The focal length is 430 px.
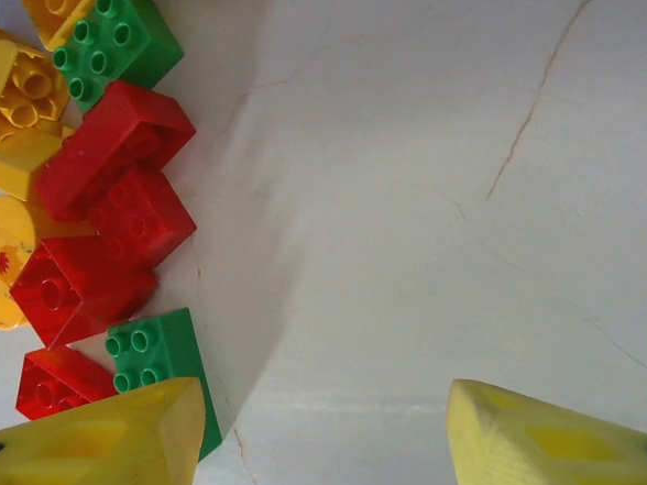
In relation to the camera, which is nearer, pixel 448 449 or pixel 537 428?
pixel 537 428

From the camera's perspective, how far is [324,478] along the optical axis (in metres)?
0.174

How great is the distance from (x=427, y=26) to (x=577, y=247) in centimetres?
8.7

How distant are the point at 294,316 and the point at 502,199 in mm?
88

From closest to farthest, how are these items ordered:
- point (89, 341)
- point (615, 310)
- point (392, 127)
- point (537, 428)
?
point (537, 428) < point (615, 310) < point (392, 127) < point (89, 341)

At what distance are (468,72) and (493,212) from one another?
4.7 centimetres

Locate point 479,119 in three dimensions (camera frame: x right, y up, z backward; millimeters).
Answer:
(51, 40, -141)

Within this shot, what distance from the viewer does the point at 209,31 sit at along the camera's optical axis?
17.8 cm

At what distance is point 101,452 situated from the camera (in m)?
0.073

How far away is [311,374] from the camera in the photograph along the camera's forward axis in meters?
0.172

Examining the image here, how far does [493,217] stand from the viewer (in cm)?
14.2

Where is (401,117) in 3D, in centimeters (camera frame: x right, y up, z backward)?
(2.7, 4.4, -15.1)

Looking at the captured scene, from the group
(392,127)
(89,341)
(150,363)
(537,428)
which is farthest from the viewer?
(89,341)

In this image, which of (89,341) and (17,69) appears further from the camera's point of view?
(89,341)

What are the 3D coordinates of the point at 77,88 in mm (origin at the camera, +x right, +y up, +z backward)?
(-104, 65, -181)

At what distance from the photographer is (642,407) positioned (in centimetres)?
13.0

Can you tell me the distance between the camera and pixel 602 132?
12.9cm

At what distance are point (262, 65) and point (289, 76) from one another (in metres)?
0.013

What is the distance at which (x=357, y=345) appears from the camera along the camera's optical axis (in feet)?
0.537

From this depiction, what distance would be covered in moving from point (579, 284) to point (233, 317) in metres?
0.129

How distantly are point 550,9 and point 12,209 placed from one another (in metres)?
0.220

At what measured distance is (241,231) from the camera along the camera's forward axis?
0.179m
